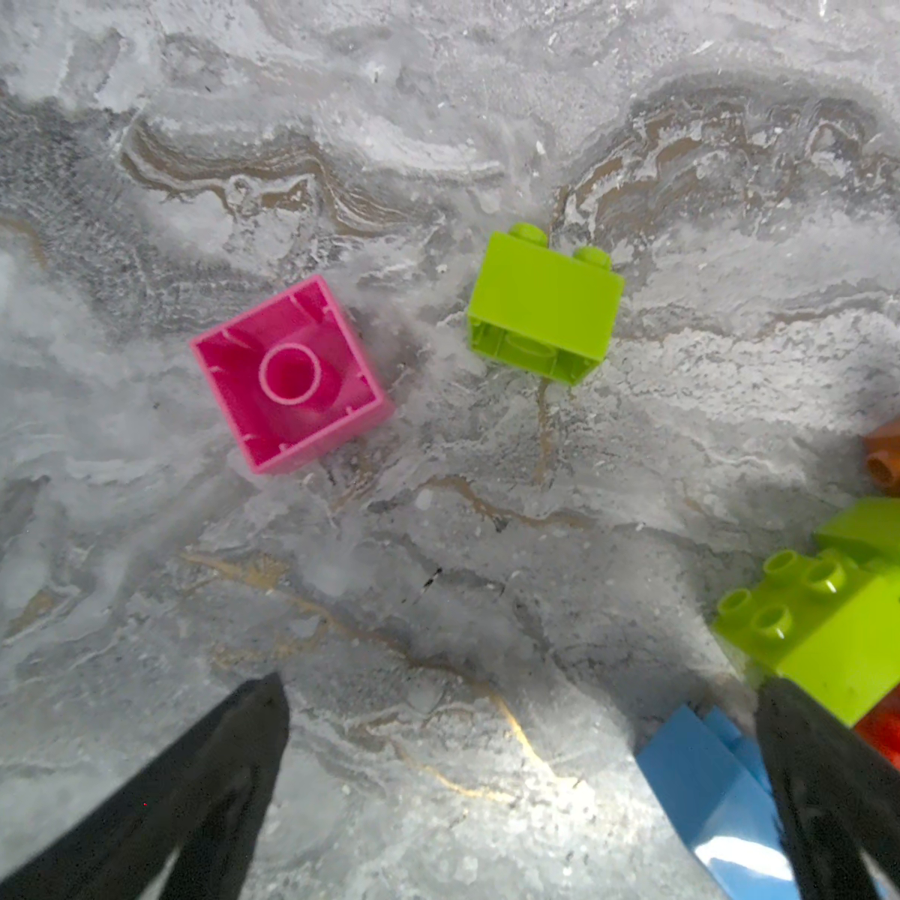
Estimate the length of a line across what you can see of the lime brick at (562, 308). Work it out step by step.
True size ≈ 3.1 cm
Opposite edges: (477, 280), (613, 325)
Size in pixels = √((613 - 477)² + (325 - 280)²) = 143 px
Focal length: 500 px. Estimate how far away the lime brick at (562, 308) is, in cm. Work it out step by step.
Depth = focal length × true size / size in pixels = 500 × 3.1 / 143 = 10.8 cm
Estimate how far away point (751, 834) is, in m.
0.103
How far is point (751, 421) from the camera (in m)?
0.145
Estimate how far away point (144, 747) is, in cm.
12.4
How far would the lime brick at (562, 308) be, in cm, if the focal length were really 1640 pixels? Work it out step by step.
Depth = focal length × true size / size in pixels = 1640 × 3.1 / 143 = 35.6 cm
